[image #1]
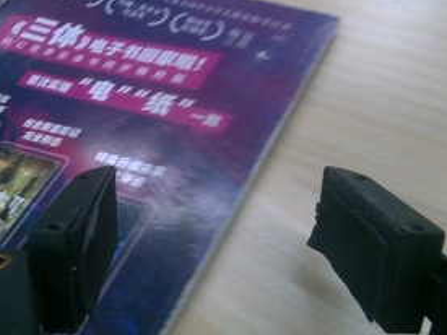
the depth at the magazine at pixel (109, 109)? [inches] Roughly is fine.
About 6 in.

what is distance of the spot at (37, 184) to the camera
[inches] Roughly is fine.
About 6 in.

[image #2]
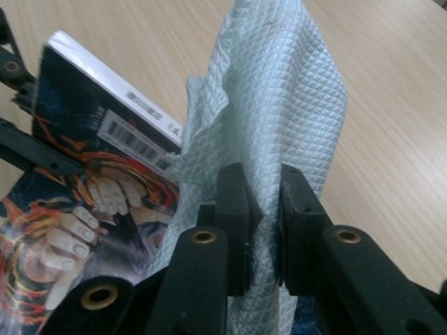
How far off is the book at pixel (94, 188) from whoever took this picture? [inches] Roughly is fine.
About 6 in.

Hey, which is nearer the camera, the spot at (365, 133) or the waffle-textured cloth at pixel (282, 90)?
The waffle-textured cloth at pixel (282, 90).

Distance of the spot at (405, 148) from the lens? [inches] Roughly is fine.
About 10 in.

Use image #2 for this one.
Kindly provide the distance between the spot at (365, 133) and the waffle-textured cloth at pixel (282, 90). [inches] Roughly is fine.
About 8 in.

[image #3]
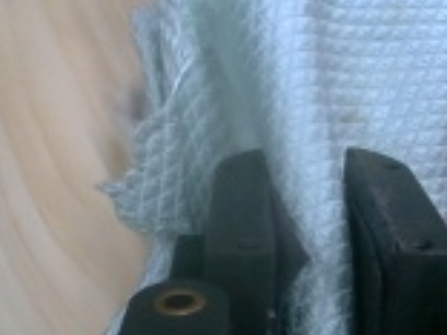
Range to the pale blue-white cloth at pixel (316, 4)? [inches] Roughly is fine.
About 4 in.

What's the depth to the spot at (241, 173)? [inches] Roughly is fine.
About 3 in.

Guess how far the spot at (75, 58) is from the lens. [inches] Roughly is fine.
About 6 in.

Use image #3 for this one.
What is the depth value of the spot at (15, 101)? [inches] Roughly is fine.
About 5 in.

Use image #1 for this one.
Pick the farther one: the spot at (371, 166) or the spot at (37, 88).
The spot at (37, 88).

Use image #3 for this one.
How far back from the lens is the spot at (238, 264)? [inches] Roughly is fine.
About 3 in.

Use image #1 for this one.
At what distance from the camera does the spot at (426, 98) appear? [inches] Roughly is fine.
About 6 in.

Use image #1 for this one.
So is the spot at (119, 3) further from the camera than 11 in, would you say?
Nope.

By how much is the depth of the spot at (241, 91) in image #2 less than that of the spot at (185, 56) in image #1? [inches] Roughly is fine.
3 in.

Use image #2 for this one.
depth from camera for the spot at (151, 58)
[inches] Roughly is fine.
About 11 in.

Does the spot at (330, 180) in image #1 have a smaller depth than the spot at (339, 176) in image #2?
Yep.

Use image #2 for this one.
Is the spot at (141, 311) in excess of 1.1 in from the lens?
Yep.

